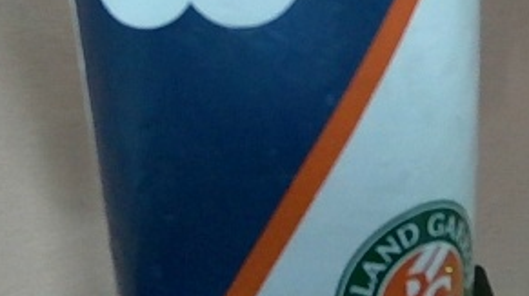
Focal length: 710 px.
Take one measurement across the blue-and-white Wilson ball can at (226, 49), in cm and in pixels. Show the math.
Real size ≈ 5.5 cm
Opposite edges: (82, 49), (477, 49)
Apparent size = 477 - 82 = 395 px
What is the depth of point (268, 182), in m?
0.092
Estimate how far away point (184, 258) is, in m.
0.096
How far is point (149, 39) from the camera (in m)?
0.089
